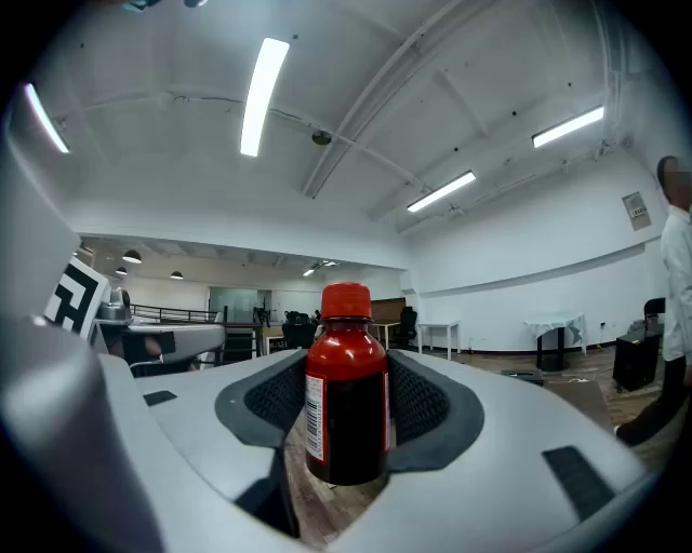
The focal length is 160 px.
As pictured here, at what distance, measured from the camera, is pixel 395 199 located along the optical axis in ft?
11.856

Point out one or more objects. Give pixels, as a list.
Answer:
- bottle (346, 395)

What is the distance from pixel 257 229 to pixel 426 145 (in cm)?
331.4

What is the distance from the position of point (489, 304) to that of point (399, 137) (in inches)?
149.07

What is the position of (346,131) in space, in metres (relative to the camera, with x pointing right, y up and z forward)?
(-0.021, 2.207, 2.099)

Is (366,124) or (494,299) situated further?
(494,299)

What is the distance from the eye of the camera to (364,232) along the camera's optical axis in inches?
160.20

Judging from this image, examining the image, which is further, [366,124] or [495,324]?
[495,324]

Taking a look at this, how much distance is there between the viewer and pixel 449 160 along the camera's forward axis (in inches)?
94.93

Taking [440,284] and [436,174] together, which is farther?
[440,284]

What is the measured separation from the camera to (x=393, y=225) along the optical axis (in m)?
4.716

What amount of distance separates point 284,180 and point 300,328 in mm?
2990

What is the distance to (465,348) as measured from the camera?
10.866ft

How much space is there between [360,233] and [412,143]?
2.276 m

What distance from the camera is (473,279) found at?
10.672 ft

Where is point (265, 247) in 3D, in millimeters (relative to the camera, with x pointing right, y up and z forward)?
(-1470, 430, 2727)

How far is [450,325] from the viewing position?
326.9cm

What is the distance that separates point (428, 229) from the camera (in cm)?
424.0
